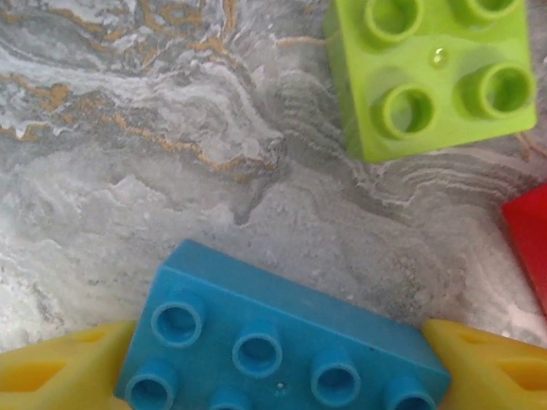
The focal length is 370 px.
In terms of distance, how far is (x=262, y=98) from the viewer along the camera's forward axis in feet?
0.276

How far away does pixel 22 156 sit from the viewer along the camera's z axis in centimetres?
8.8

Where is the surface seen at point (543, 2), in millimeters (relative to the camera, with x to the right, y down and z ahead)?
(59, -44, 80)

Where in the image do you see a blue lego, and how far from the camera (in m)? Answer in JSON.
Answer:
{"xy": [280, 343], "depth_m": 0.069}

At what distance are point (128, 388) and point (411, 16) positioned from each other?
0.281ft

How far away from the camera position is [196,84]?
8.4cm

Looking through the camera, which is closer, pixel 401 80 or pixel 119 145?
pixel 401 80

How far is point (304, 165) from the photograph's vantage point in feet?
0.284

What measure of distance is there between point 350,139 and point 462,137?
0.022 m

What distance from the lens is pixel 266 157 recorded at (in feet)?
0.284

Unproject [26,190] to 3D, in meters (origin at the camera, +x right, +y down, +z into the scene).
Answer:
(-0.060, -0.004, 0.089)

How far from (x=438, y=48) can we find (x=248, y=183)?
48 millimetres

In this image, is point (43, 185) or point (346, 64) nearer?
point (346, 64)

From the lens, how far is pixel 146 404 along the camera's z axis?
74 millimetres

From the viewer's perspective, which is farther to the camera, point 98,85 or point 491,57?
point 98,85

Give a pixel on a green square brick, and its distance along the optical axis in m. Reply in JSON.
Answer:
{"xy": [431, 64], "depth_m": 0.064}

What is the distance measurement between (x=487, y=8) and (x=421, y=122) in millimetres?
22

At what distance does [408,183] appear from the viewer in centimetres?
8.7

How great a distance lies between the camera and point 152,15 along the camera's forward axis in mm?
82
